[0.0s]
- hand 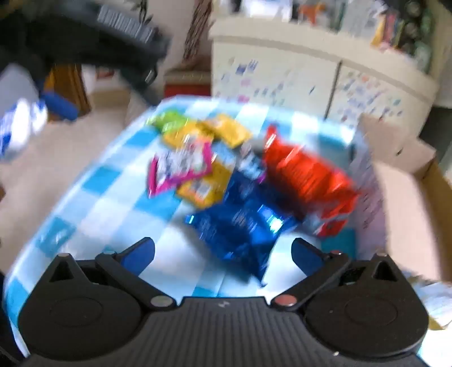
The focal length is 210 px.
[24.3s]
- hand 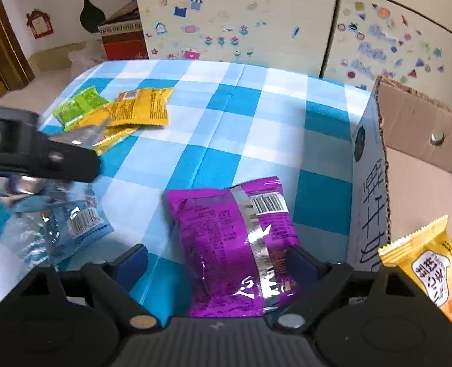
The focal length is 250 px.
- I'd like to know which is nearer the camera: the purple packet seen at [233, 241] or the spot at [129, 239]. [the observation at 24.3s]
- It looks like the purple packet seen at [233, 241] is nearer.
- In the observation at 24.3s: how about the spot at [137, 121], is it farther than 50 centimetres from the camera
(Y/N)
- N
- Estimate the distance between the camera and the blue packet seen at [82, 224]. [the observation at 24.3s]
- About 17.2 centimetres from the camera.
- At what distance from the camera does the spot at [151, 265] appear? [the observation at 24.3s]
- About 17.4 centimetres.
